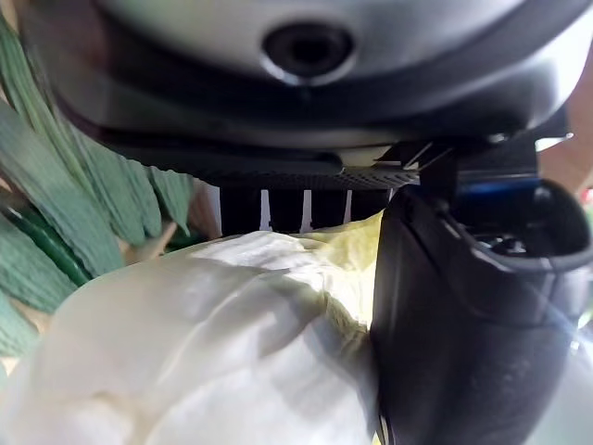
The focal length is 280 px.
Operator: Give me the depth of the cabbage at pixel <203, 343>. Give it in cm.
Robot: 6.9cm
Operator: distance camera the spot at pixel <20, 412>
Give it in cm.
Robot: 5.9cm
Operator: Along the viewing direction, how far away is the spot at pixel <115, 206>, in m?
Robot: 0.382m
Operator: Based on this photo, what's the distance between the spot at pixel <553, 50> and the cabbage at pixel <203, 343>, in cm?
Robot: 8.4cm
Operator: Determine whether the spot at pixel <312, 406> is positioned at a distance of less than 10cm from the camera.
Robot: yes
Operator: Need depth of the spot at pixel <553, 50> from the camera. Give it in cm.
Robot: 3.5cm
